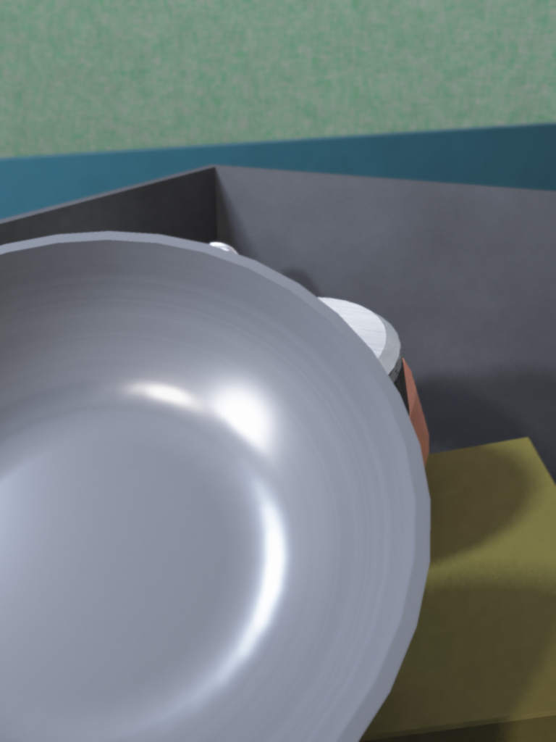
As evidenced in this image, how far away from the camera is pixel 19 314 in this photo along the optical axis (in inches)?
8.70

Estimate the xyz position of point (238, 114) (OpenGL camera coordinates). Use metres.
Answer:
(-0.174, 1.127, -3.835)

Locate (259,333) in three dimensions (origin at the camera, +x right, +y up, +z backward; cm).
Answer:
(-0.5, 0.9, -21.4)

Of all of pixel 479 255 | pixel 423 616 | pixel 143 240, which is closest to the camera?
pixel 143 240

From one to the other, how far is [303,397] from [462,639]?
3.43 inches

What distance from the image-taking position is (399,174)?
965mm

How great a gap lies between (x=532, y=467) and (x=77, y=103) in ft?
13.580

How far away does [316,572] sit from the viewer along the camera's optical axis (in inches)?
7.44

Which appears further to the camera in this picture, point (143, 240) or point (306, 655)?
point (143, 240)

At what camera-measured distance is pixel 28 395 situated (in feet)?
0.729

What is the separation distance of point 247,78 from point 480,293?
3573 millimetres

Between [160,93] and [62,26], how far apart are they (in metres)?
0.569

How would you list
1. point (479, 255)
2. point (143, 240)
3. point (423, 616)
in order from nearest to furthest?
1. point (143, 240)
2. point (423, 616)
3. point (479, 255)

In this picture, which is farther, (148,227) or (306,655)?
(148,227)

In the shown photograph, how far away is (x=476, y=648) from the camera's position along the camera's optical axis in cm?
23.5

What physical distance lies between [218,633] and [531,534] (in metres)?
0.135

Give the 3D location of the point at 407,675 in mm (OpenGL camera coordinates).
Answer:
(34, -80, -230)

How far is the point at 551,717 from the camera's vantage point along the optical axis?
0.676ft

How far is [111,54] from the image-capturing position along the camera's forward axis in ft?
13.005

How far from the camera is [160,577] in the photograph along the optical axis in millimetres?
197

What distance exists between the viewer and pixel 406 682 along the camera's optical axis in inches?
8.94

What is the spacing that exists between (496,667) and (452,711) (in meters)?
0.020

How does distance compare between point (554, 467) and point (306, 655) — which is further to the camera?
point (554, 467)
